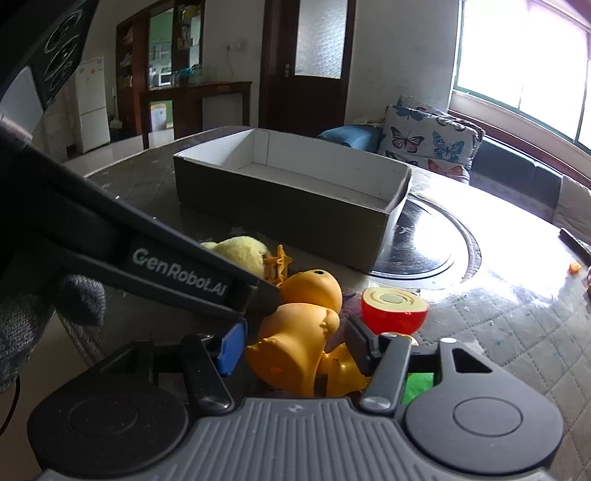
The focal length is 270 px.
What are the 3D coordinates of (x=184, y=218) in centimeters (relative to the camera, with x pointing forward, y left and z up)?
(33.8, 14.8, 5.0)

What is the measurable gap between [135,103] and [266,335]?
14.607 feet

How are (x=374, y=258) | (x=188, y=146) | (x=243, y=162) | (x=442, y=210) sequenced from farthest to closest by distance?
(x=188, y=146), (x=243, y=162), (x=442, y=210), (x=374, y=258)

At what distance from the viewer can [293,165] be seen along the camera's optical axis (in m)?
0.455

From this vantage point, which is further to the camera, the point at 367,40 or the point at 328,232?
the point at 367,40

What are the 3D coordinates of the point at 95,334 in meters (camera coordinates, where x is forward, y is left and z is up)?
(0.183, 0.173, -0.067)

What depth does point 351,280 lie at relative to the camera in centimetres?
26.8

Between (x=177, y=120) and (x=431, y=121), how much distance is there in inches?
106.00

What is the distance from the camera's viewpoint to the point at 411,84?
1565 millimetres

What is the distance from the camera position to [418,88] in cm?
156.0

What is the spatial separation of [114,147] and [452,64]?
162.98 inches

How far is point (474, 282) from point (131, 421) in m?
0.335

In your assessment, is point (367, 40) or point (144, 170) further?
point (367, 40)

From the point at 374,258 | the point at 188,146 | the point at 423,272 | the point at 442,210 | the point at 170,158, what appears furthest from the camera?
the point at 188,146

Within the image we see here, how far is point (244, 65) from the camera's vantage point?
2087mm

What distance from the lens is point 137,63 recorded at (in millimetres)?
2777

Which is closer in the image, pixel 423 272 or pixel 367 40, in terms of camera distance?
pixel 423 272

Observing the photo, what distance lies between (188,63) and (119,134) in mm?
1809

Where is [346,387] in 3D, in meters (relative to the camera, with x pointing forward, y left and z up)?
(0.153, -0.030, -0.080)

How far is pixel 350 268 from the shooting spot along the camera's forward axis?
0.927 feet

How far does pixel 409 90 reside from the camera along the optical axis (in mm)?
1602

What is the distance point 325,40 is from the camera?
1907 millimetres

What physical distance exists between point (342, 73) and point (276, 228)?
206.0cm
